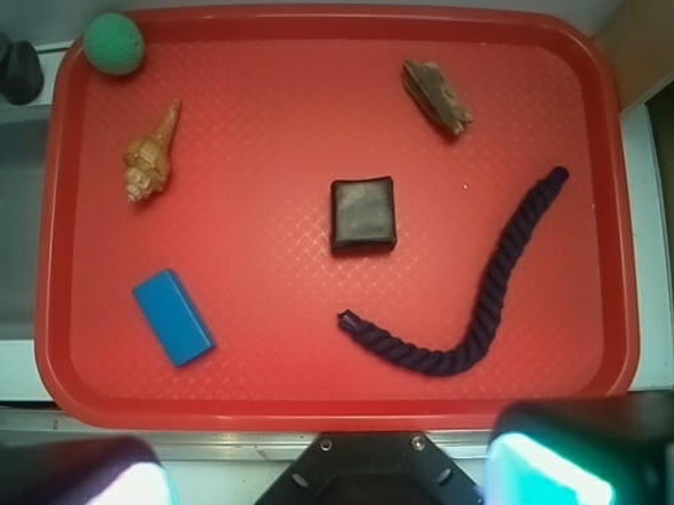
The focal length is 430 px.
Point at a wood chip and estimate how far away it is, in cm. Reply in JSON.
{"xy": [436, 96], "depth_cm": 30.2}
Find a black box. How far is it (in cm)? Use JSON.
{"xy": [364, 213], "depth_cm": 29.2}
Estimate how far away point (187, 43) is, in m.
0.320
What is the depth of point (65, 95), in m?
0.304
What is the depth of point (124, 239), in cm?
30.5
